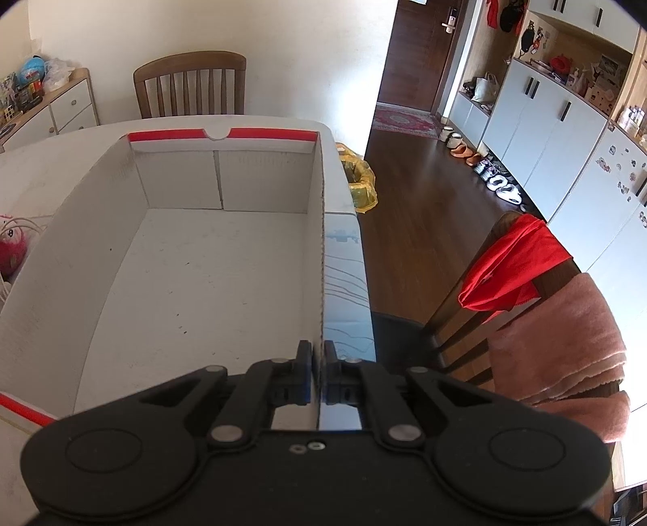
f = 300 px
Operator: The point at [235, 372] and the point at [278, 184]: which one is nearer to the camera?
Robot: the point at [235, 372]
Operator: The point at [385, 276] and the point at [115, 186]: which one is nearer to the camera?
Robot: the point at [115, 186]
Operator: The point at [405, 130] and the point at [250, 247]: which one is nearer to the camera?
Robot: the point at [250, 247]
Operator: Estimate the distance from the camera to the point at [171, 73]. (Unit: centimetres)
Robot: ~82.7 cm
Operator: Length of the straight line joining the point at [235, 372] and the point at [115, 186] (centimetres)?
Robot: ~21.5 cm
